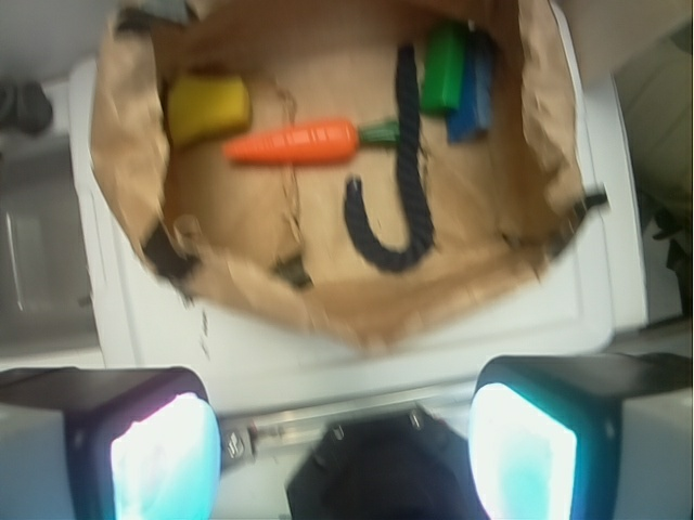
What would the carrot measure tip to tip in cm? 9.5 cm
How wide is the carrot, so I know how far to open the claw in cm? 2.7 cm
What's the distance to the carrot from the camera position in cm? 24.8 cm
